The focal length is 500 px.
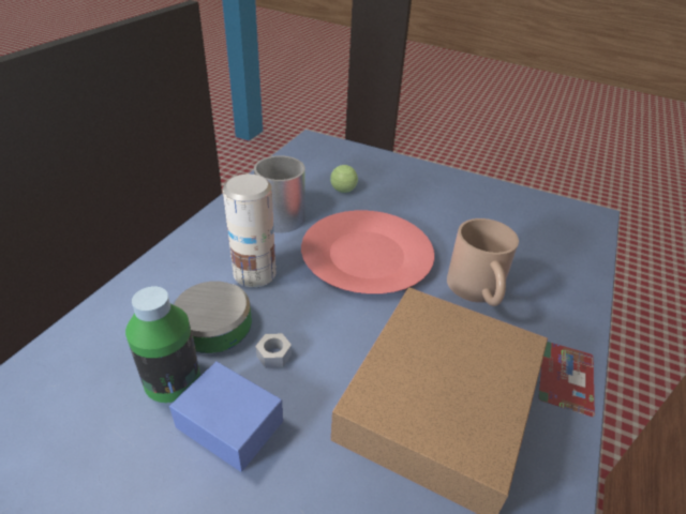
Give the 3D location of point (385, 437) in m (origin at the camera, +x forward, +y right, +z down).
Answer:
(0.418, 0.035, 0.151)

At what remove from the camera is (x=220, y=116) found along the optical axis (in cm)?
259.9

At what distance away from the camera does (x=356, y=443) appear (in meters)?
0.445

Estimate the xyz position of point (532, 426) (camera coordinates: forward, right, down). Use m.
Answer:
(0.485, 0.183, 0.165)

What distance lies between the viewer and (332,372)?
0.525m

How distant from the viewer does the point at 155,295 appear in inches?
17.28

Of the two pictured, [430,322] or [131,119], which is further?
[131,119]

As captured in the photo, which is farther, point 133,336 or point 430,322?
point 430,322

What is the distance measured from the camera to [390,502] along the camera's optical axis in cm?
42.3

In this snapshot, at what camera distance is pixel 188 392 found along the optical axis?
1.494 feet

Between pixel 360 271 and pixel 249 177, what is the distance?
0.614ft

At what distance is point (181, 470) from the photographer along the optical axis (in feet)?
1.429

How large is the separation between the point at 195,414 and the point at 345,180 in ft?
1.436

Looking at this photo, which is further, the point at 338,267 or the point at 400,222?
the point at 400,222

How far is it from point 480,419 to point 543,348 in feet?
0.380

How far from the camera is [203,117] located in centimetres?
103.9

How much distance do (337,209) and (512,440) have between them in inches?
17.15
